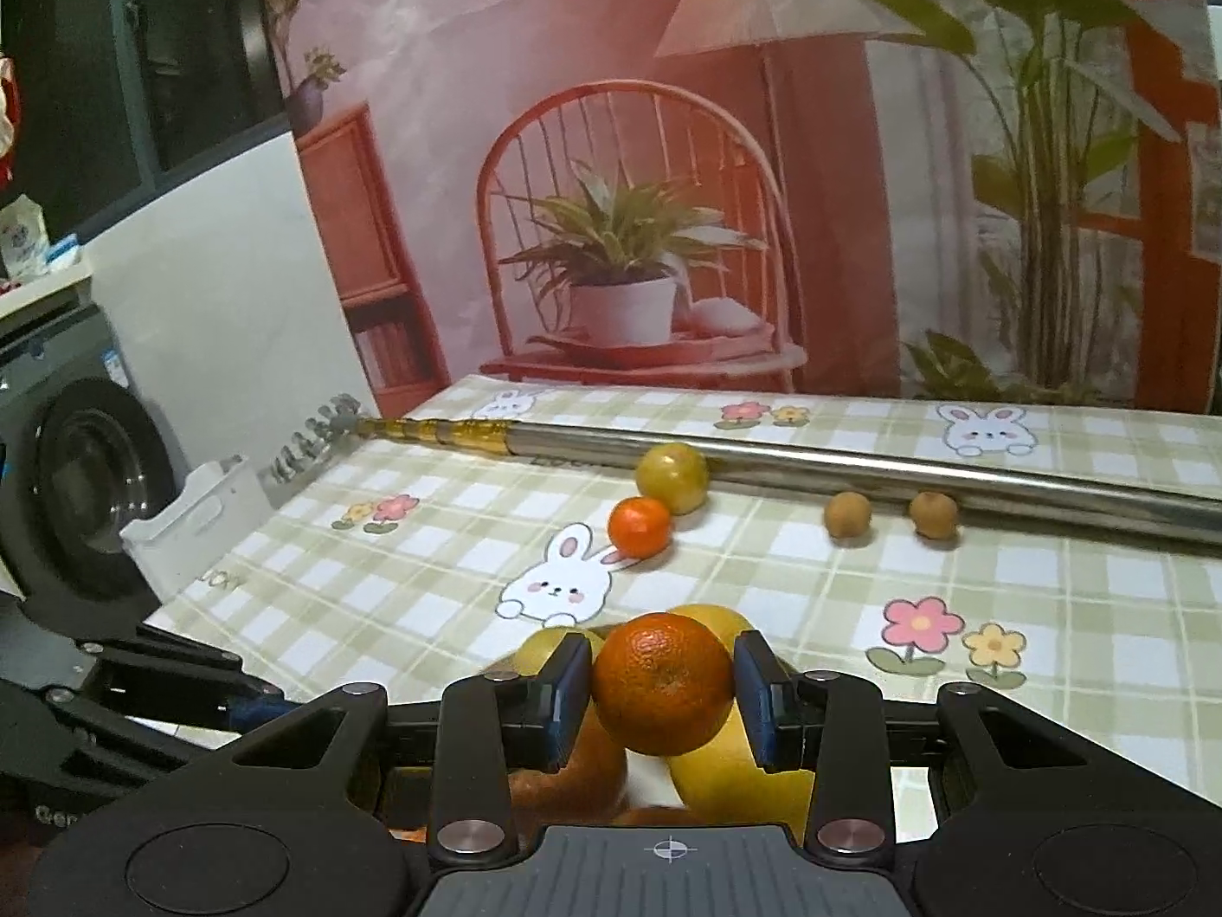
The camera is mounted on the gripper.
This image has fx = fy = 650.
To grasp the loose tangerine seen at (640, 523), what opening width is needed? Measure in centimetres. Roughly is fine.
4cm, roughly.
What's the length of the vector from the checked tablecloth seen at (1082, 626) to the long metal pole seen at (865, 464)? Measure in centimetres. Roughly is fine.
About 17cm, straight-line.
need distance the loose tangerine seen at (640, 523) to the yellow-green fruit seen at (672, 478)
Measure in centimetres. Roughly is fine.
The distance is about 4cm.
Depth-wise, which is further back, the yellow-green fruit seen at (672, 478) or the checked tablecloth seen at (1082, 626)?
The farther one is the yellow-green fruit.
